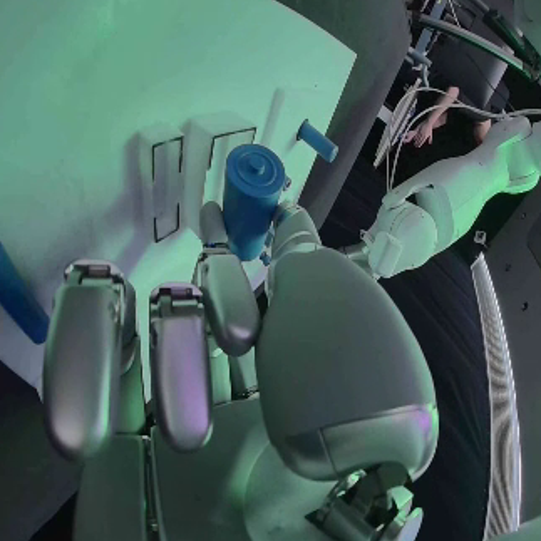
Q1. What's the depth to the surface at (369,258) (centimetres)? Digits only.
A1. 33.0

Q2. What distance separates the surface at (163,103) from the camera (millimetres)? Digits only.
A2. 94

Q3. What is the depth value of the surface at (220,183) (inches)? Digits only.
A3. 5.8

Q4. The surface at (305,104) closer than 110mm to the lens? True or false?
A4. false

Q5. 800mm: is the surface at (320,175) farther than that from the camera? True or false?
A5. false

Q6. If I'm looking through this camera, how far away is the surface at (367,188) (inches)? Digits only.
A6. 72.6

